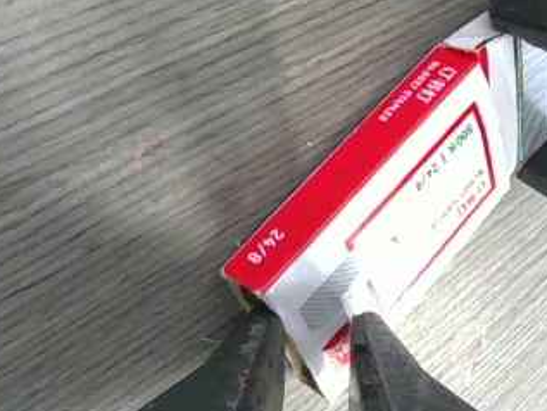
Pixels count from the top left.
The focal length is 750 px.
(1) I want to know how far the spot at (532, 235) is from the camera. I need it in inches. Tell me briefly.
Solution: 8.3 in.
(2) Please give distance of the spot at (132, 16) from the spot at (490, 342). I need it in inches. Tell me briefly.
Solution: ~5.8 in
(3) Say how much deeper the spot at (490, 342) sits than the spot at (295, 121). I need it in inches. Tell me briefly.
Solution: Just about 2.9 in.
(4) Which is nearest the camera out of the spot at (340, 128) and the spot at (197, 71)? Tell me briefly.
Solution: The spot at (197, 71), it seems.
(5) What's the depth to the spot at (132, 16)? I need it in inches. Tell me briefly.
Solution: Depth: 4.5 in.
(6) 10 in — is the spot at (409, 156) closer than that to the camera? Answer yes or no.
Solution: Yes.
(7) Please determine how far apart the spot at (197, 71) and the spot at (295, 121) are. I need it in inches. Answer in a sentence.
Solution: I get 1.0 in.
